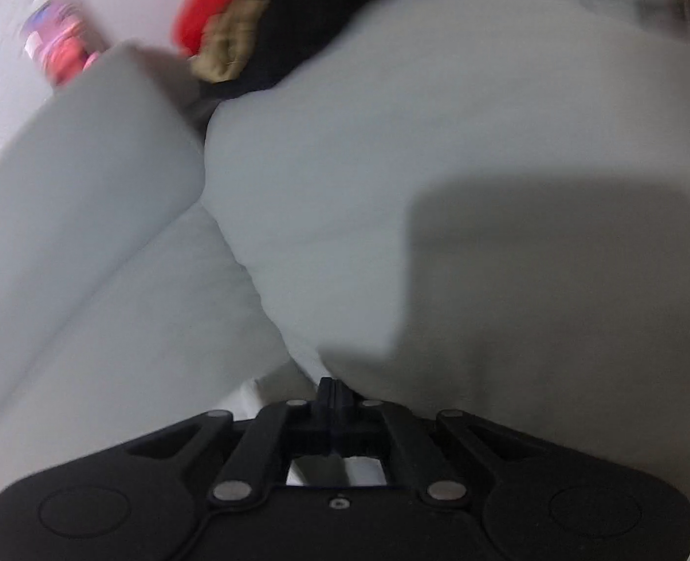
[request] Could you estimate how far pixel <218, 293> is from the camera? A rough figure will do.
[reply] 24 cm
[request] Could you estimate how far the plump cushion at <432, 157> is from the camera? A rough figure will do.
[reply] 14 cm
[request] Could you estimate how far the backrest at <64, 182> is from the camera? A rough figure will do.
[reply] 33 cm
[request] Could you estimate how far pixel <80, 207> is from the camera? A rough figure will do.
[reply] 34 cm
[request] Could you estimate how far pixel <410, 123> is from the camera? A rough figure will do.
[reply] 16 cm
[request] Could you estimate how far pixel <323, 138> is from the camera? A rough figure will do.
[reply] 21 cm
